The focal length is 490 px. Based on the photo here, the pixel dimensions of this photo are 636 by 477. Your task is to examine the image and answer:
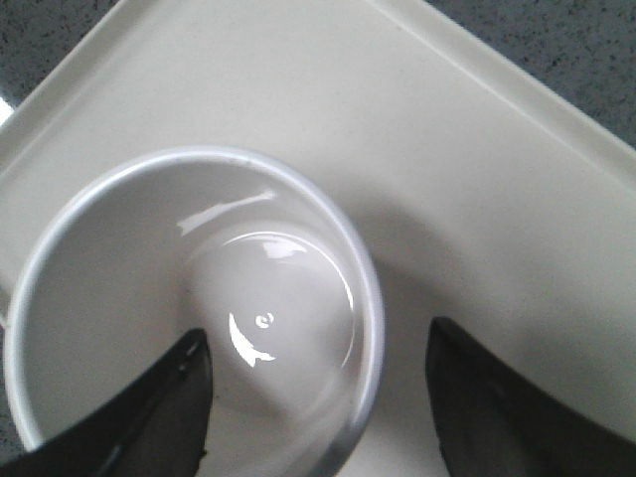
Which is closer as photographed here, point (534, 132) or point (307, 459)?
point (307, 459)

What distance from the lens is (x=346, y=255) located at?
12.7 centimetres

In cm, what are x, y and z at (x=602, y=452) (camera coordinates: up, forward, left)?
(-2.9, 6.3, -3.7)

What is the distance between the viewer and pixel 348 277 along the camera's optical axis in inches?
7.83

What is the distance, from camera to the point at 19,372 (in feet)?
0.414

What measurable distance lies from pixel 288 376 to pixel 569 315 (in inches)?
4.45

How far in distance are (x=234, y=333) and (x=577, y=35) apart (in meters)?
0.193

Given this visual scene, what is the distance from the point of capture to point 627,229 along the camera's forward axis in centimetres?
19.4

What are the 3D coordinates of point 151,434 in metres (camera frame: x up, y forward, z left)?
(-0.032, 0.077, 0.026)

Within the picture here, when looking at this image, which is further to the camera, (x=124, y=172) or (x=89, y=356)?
(x=89, y=356)

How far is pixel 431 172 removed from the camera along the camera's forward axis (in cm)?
20.8

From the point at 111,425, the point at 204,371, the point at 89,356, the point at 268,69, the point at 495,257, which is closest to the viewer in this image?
the point at 111,425

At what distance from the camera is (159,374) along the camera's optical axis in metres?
0.091

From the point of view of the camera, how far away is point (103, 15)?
0.243m

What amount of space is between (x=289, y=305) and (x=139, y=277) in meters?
0.060

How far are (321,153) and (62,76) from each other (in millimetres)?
125

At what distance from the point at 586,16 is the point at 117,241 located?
0.693 ft

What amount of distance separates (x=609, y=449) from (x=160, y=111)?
214 millimetres

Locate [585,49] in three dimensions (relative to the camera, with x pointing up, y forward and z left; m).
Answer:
(0.076, 0.210, -0.115)

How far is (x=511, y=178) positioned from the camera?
0.203 meters

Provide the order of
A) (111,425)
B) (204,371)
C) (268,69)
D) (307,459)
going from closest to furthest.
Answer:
(111,425) < (204,371) < (307,459) < (268,69)

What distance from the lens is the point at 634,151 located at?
0.624 feet

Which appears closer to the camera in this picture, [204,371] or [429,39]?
[204,371]
